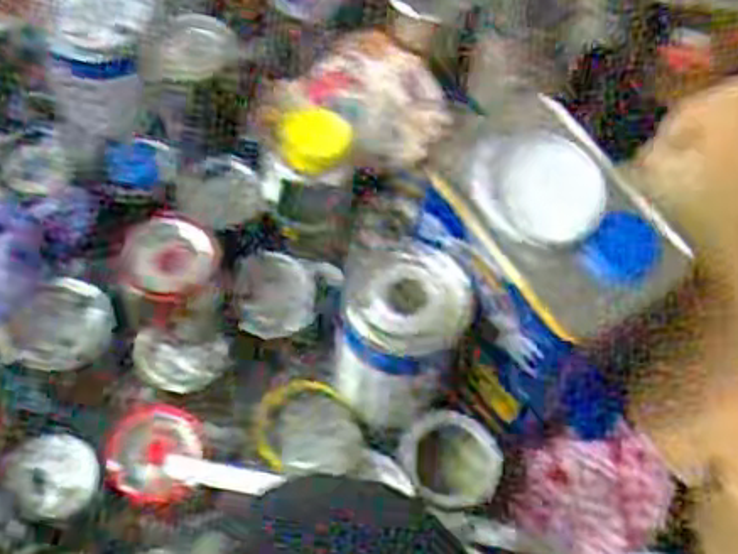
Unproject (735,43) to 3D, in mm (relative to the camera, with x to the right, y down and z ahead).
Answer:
(275, -176, 766)

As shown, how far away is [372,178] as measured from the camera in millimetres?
858

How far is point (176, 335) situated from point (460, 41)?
34.7 centimetres

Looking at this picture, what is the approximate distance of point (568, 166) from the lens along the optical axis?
25.38 inches

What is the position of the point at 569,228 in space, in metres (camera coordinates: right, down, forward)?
(0.125, -0.030, 0.634)

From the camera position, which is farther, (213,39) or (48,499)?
(213,39)

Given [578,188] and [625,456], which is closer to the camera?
[578,188]

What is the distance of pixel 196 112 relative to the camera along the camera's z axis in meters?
0.842

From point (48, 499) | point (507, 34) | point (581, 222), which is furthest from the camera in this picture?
point (507, 34)

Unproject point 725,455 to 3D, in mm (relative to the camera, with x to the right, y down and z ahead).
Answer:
(245, 123, 701)

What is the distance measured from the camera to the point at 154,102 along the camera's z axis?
0.840m

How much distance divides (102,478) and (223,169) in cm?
27.0

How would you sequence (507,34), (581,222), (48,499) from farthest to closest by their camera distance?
1. (507,34)
2. (48,499)
3. (581,222)

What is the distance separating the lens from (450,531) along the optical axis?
699mm

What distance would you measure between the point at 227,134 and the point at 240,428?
247 mm

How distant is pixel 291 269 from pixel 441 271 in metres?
0.178

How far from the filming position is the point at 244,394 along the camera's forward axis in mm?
771

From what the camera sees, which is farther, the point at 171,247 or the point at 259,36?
the point at 259,36

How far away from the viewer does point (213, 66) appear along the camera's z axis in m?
0.836

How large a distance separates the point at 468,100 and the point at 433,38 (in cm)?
6.2

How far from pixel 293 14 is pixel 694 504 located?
505 millimetres

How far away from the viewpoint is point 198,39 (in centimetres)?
83.3

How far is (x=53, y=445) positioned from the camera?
0.726m
